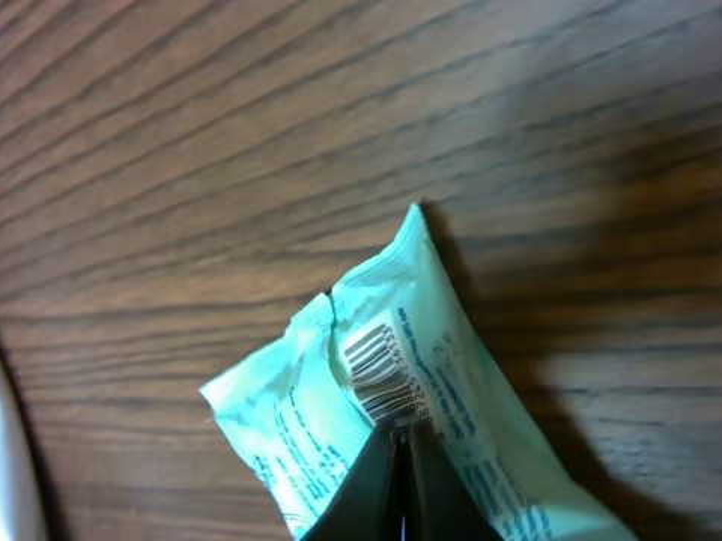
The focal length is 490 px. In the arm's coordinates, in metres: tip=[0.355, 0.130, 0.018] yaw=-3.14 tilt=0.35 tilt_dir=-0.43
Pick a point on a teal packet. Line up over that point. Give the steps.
Teal packet: at (378, 355)
Where the gripper would land: (435, 383)
Offset right in the picture ~ -0.009 m
Offset up in the picture ~ 0.014 m
Picture right, in the arm's axes = (cos(yaw), sin(yaw)) = (cos(-3.14), sin(-3.14)) = (-1.000, -0.002)
Picture up, in the arm's axes = (-sin(yaw), cos(yaw)) = (0.002, -1.000)
Move = offset right * picture right + offset up * picture up = -0.009 * (-1.000, -0.002) + 0.014 * (0.002, -1.000) = (0.009, -0.014) m
Goal = tip + move = (0.355, 0.130) + (0.009, -0.014) = (0.364, 0.116) m
Distance to move = sqrt(0.009**2 + (-0.014)**2) = 0.017 m
Lined up already (within 0.02 m)? 0.017 < 0.02, so yes
